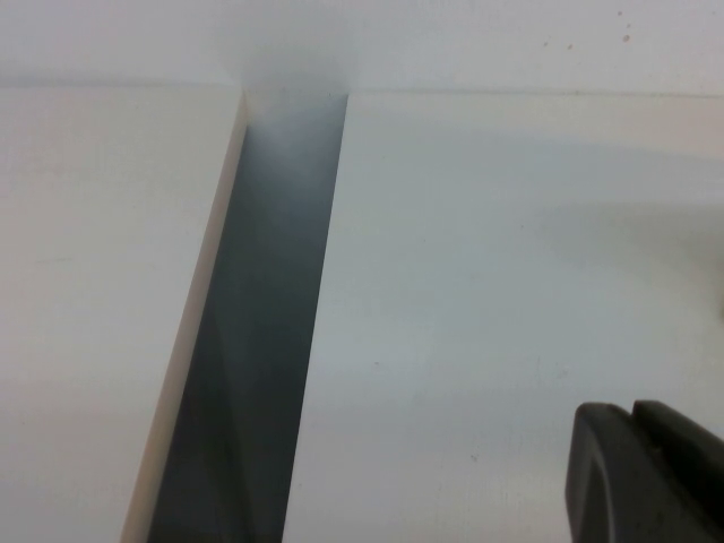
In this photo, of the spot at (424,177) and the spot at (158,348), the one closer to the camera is the spot at (158,348).
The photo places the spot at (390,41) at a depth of five hundred seventy millimetres.
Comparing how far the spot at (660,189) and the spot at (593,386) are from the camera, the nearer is the spot at (593,386).
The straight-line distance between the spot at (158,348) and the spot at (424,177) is two hundred twenty-three millimetres.
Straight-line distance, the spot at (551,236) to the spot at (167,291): two hundred thirty-four millimetres.
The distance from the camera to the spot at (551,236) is four hundred twenty-five millimetres.
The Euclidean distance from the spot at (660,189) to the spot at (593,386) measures one hundred ninety-eight millimetres.
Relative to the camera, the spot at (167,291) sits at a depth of three hundred ninety-eight millimetres.
